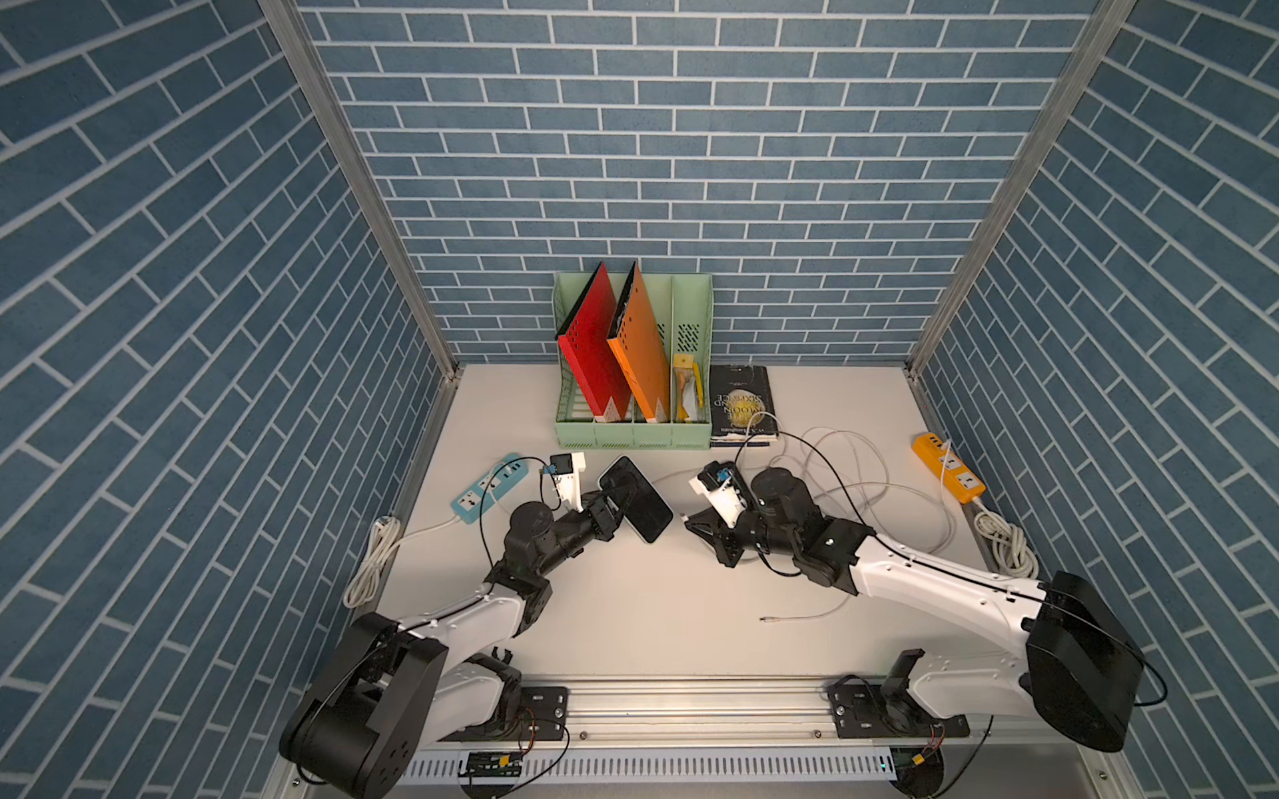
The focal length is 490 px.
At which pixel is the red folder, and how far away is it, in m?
(583, 336), 0.885 m
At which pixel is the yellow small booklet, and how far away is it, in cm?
(689, 382), 114.8 cm
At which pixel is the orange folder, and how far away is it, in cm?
(633, 338), 89.2 cm
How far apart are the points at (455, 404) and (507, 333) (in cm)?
20.8
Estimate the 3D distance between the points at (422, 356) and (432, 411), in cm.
14.1
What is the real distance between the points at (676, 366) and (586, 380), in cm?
32.9
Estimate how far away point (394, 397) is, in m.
1.03
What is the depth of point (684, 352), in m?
1.20
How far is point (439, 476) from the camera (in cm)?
102.9
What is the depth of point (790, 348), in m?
1.24
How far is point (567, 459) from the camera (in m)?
0.75
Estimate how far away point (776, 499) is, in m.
0.62
